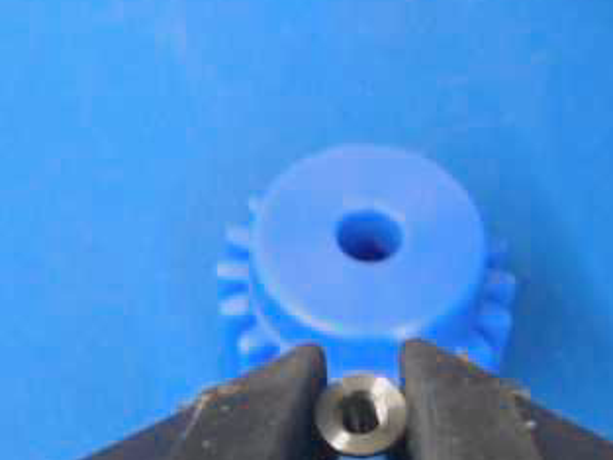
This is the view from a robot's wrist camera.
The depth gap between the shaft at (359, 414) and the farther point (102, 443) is 13.0 centimeters.
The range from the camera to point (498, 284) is 27.0 centimeters.
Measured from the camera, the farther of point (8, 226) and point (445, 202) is point (8, 226).
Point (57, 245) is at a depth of 31.2 centimeters.
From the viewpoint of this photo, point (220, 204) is 31.9 centimeters away.
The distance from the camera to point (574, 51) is 35.1 centimeters.
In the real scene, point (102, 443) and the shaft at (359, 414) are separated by 14.2 centimeters, point to point.
